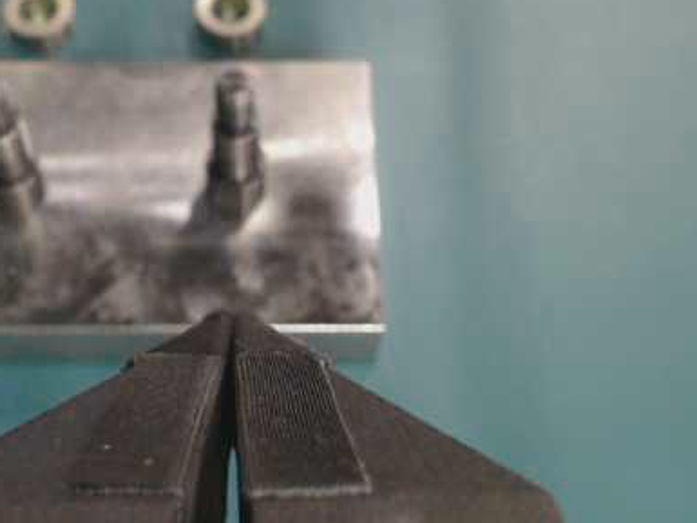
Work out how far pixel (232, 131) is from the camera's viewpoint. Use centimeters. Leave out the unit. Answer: 31
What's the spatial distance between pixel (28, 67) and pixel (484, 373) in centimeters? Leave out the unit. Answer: 17
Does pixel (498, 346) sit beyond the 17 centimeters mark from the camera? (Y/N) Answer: Y
